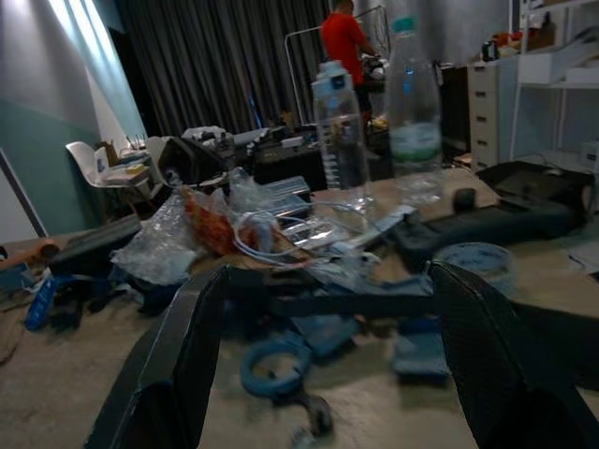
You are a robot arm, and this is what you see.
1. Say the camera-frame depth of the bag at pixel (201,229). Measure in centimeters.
Depth: 42.9 cm.
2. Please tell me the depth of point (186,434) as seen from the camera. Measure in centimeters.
It's about 7.0 cm away.
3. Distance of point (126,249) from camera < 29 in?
yes
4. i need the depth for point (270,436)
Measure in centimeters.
Roughly 23.4 cm.
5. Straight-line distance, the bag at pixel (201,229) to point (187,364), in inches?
Approximately 14.5 in.
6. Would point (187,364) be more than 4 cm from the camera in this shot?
yes
